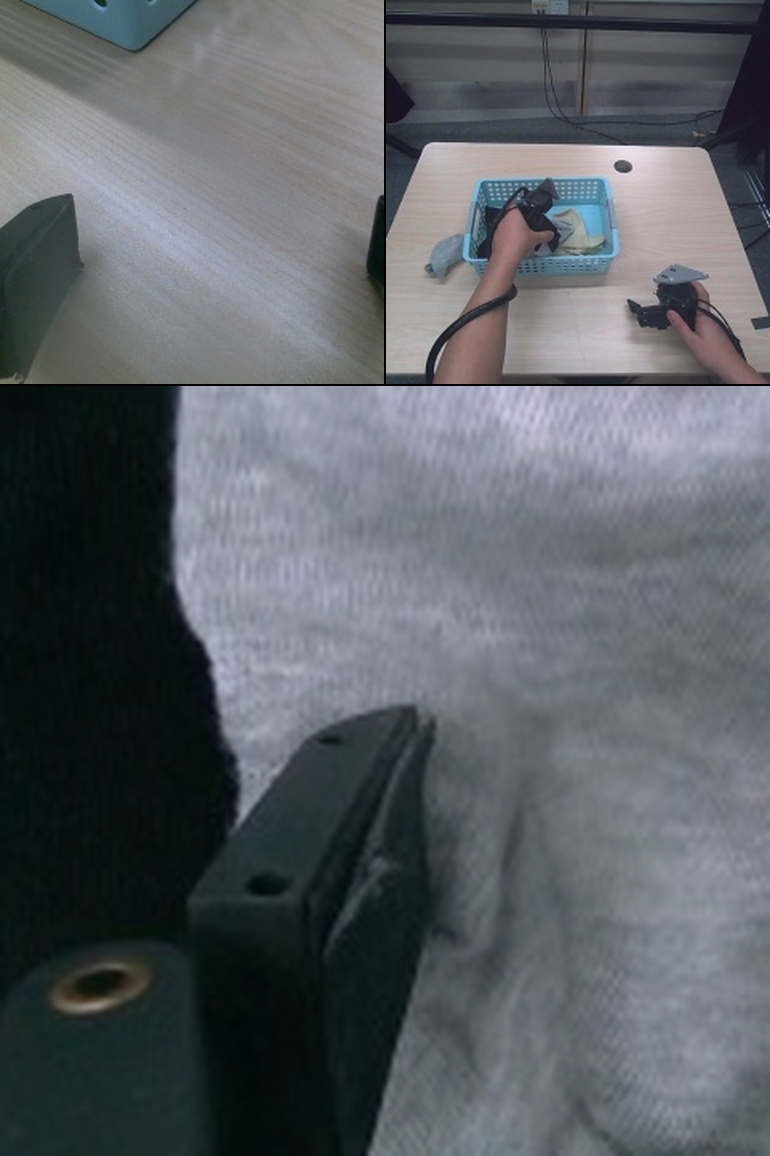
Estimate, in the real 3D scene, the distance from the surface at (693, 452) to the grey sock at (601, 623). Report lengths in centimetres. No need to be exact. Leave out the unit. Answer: 2
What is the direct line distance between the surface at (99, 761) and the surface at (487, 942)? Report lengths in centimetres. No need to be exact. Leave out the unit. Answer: 4
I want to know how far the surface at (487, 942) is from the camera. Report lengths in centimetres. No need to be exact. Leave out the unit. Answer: 11
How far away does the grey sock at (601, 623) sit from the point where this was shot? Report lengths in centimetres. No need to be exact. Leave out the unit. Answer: 11
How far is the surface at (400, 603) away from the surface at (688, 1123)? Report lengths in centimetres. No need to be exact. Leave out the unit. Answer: 6
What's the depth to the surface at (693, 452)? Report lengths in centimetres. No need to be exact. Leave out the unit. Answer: 9
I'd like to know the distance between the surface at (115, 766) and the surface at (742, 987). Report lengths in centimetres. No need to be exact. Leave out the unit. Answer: 7
